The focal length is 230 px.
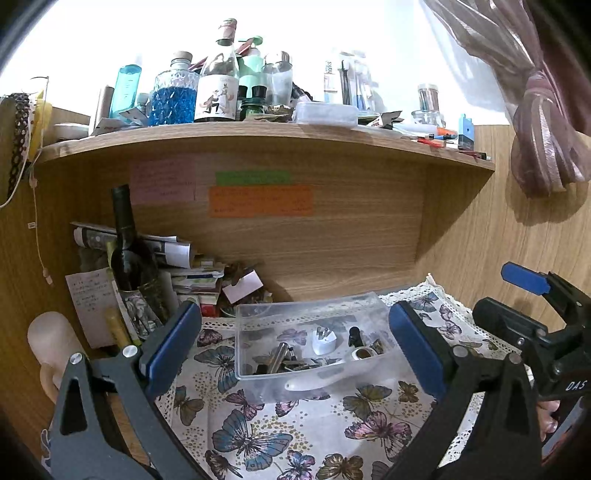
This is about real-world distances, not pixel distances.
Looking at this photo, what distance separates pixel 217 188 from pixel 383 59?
0.519 meters

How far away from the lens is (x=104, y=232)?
0.254m

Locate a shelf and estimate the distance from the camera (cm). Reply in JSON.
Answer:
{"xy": [258, 134], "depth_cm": 20.6}

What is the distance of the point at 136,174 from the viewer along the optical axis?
355 mm

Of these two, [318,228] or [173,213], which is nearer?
[173,213]

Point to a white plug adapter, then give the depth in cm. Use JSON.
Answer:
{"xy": [324, 340], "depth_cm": 34.5}

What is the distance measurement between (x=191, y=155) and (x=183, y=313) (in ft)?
1.227

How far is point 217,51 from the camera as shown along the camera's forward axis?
201 millimetres

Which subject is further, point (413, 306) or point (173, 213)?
point (413, 306)

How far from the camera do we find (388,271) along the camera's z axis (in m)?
0.569

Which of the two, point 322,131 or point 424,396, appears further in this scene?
point 424,396

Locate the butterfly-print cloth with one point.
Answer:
(258,436)

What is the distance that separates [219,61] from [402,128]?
0.281 metres

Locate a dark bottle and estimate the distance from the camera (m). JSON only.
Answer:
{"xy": [127, 243], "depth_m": 0.237}

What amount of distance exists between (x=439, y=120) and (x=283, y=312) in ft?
1.625

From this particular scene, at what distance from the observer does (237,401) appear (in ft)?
0.808

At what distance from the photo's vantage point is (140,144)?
0.626ft

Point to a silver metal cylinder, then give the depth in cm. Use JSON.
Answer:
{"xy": [277, 357], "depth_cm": 30.9}

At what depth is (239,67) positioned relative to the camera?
0.291 metres

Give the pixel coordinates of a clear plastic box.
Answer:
[258,373]

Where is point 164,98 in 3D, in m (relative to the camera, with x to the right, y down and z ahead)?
(-0.152, -0.163, 0.194)

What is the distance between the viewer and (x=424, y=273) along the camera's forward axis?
536mm

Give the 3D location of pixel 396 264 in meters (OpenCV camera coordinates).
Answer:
(0.270, 0.070, 0.569)
